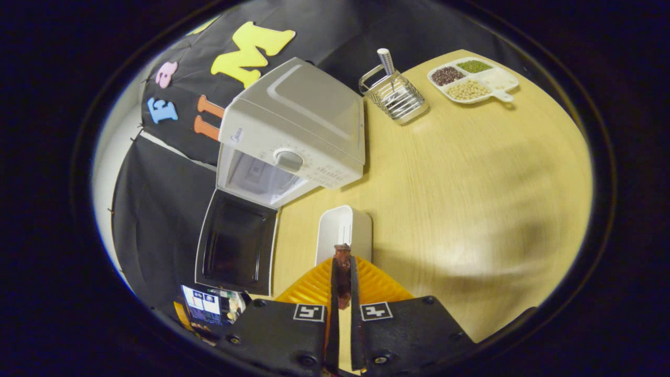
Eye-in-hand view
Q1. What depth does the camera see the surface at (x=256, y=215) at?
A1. 50.6 cm.

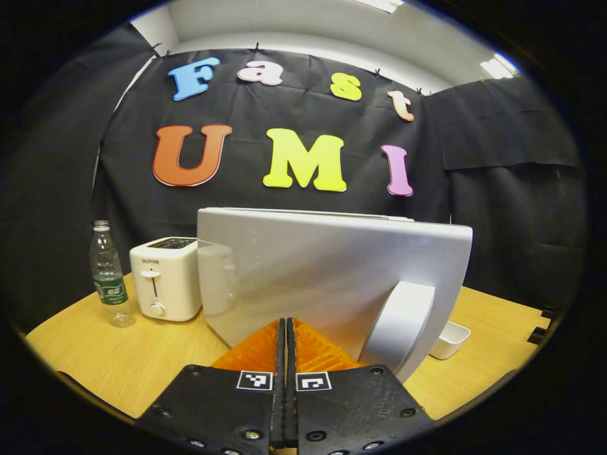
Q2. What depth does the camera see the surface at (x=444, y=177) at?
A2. 90.7 cm.

